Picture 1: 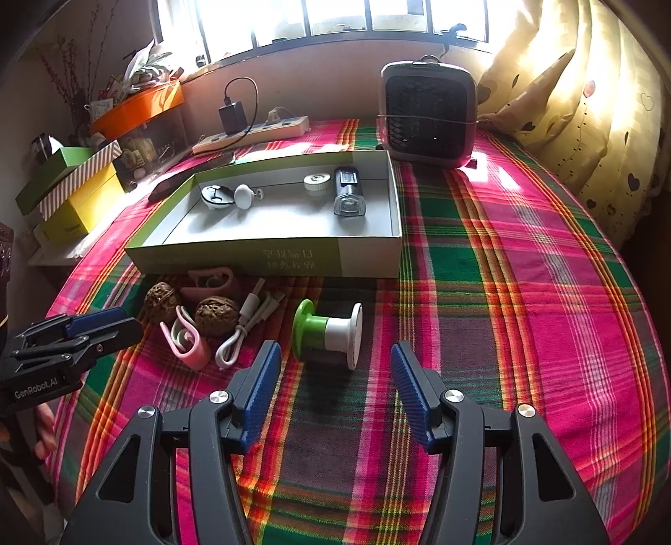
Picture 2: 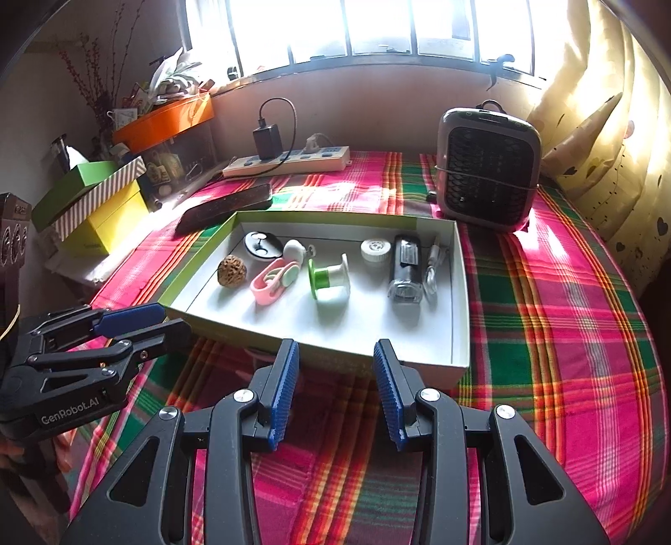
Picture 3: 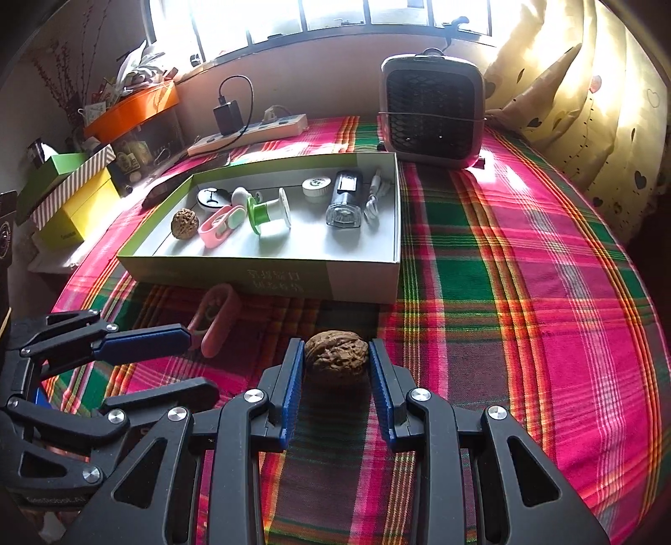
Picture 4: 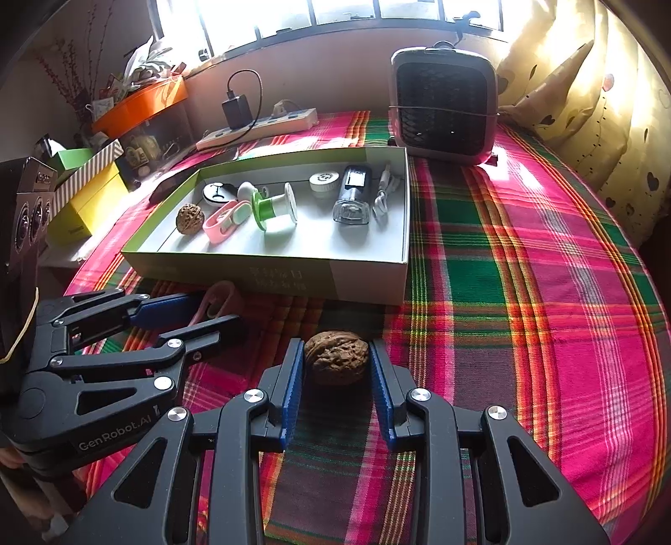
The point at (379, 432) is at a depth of 10.3 centimetres.
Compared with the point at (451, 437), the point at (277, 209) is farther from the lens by 13.5 centimetres.
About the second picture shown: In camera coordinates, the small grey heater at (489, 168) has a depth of 20.9 centimetres.
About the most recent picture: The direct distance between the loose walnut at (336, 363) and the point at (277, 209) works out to 13.3 centimetres.
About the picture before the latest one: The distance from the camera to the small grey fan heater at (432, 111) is 21.1 centimetres.
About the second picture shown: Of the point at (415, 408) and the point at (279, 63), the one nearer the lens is the point at (415, 408).
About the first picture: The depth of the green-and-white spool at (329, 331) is 12.3 centimetres.
